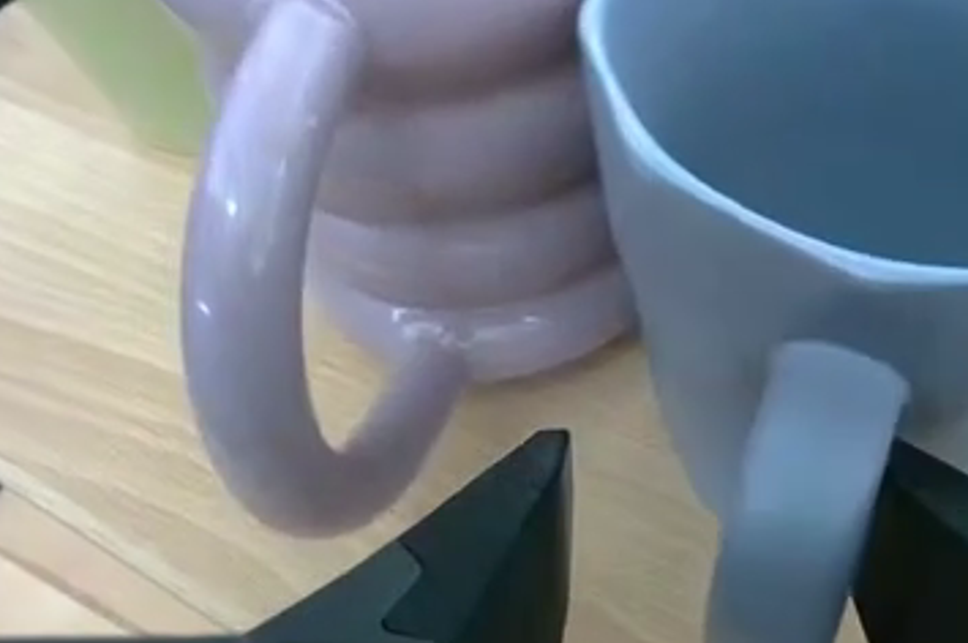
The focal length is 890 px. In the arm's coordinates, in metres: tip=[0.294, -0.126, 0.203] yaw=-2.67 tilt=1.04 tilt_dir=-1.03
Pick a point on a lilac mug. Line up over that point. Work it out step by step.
Lilac mug: at (404, 85)
Where the gripper would land: (717, 632)
Error right in the picture ≈ -0.039 m
Error up in the picture ≈ 0.051 m
Picture right, in the arm's axes = (cos(yaw), sin(yaw)) = (cos(-2.67), sin(-2.67)) = (-0.891, -0.454)
Picture up, in the arm's axes = (-sin(yaw), cos(yaw)) = (0.454, -0.891)
Move = error right × picture right + error up × picture up = -0.039 × (-0.891, -0.454) + 0.051 × (0.454, -0.891) = (0.058, -0.028) m
New position = tip + move = (0.294, -0.126) + (0.058, -0.028) = (0.352, -0.154) m
Distance to move = √(0.058² + (-0.028)²) = 0.064 m
Lined up to begin with (within 0.02 m)? 0.064 ≥ 0.02, so no
